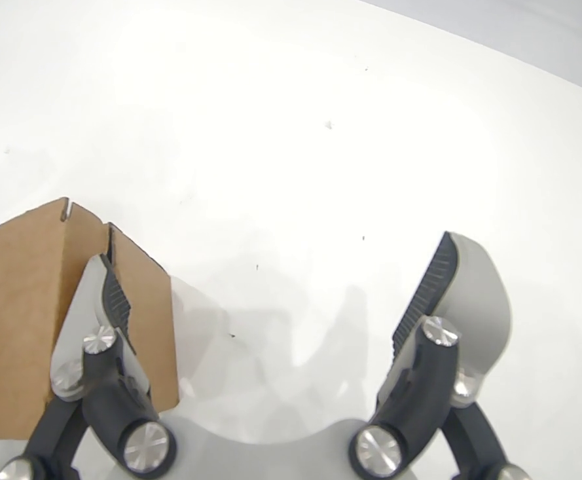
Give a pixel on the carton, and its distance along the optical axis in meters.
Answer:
[8,324], 0.097 meters

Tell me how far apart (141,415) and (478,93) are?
358 mm

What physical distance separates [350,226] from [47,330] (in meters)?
0.192

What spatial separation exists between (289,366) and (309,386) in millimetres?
16

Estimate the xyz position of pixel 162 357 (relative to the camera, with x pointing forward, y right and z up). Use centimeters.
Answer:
(16.0, -6.6, -6.3)

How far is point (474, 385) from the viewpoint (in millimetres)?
77

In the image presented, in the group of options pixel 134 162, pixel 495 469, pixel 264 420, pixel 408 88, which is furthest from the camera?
pixel 408 88

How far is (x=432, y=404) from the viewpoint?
66 millimetres

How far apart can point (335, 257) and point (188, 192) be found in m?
0.120

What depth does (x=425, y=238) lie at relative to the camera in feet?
0.769

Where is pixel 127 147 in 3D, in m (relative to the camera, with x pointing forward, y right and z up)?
(0.251, -0.135, 0.078)

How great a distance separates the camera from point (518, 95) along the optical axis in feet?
0.997

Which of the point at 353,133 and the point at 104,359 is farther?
the point at 353,133

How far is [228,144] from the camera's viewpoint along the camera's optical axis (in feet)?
0.848

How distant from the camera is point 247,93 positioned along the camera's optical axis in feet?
0.933

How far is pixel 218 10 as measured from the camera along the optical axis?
1.107 feet

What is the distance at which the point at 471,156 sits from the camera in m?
0.269

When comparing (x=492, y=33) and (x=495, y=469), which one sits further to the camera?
(x=492, y=33)
